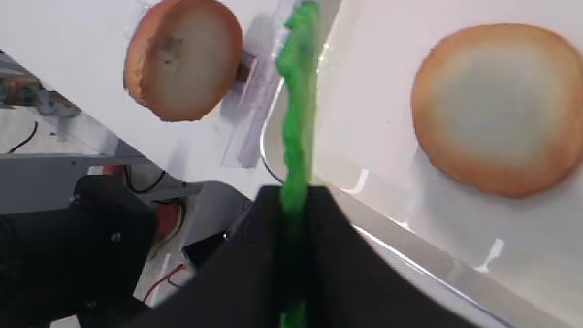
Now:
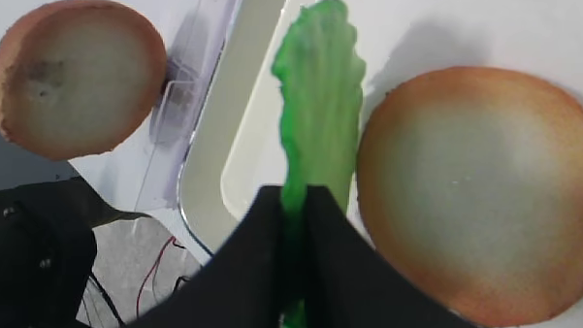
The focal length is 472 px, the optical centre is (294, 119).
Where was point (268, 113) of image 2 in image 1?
[330, 81]
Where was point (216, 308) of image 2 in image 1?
on the gripper
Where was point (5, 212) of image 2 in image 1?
[71, 198]
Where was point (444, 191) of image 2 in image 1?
[479, 107]
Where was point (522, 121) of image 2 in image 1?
[529, 52]
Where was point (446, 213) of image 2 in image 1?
[481, 121]
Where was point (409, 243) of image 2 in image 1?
[455, 148]
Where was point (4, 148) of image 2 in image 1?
[12, 180]
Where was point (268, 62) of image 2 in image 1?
[329, 43]
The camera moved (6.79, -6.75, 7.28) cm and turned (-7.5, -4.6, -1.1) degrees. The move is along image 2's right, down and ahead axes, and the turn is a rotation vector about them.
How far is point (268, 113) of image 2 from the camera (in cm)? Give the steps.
Match in image 1: (330, 81)
Lens distortion: small
With the camera's turn undone = (330, 81) rotated by (7.5, 4.6, 1.1) degrees = (371, 18)
Disparity in x = 371 - 268 = 103 px
Pixels from centre = 371 - 294 = 77 px
Depth = (focal length · move right - pixels from centre · move ahead) / disparity = (472 · 6.79 - 77 · 7.28) / 103 = (3204.88 - 560.56) / 103 = 2644.32 / 103 = 25.7 cm
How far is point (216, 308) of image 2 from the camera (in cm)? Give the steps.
Match in image 1: it moves with the camera, so can't triangulate
Estimated depth ≈ 6.6 cm
